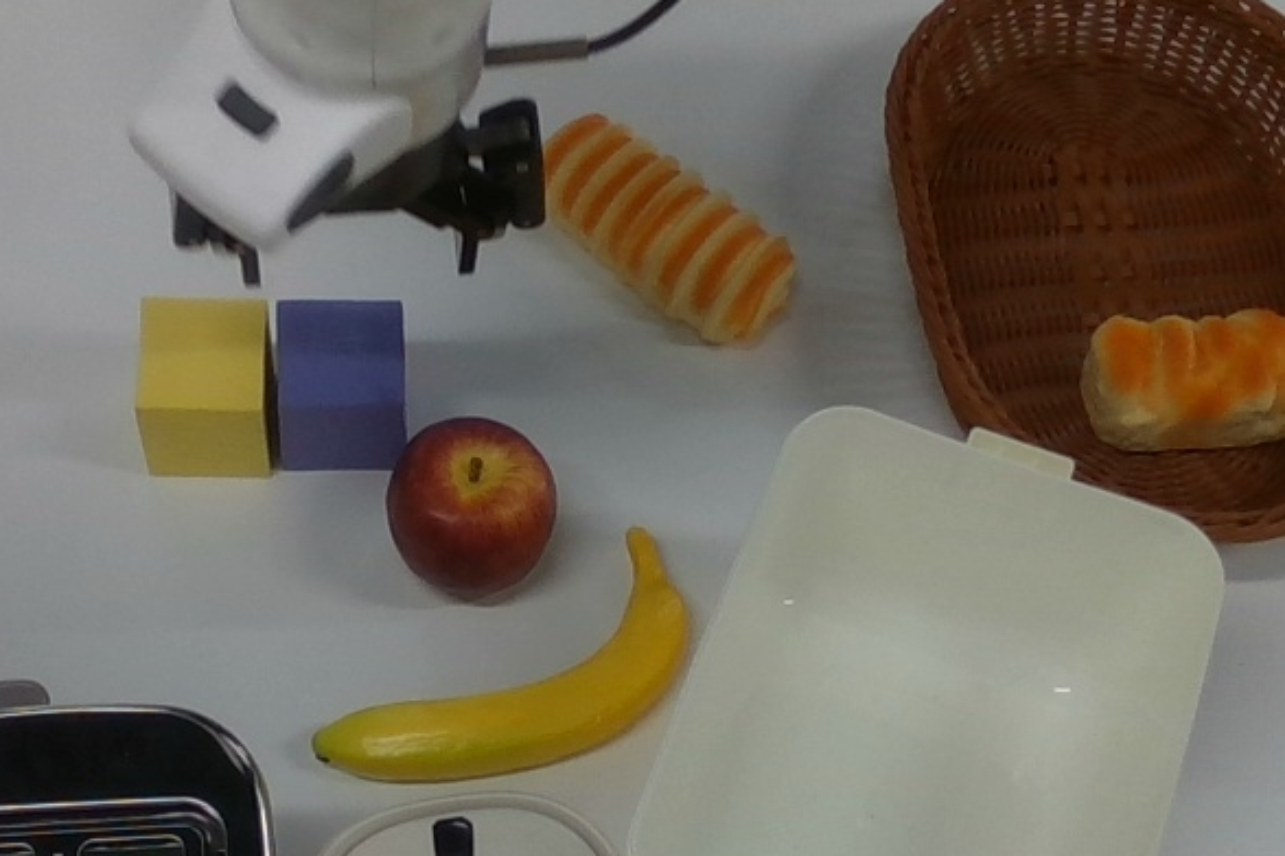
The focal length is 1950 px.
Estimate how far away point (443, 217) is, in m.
0.783
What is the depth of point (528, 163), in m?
0.753
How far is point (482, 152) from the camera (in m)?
0.759
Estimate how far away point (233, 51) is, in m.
0.638
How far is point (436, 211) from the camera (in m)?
0.776
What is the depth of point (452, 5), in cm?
61.0
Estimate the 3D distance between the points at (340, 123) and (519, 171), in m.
0.143
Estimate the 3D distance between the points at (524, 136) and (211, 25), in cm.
15.5
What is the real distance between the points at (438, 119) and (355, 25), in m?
0.073
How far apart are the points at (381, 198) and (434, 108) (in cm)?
6.7
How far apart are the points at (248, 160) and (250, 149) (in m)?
0.004
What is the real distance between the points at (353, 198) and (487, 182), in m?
0.104
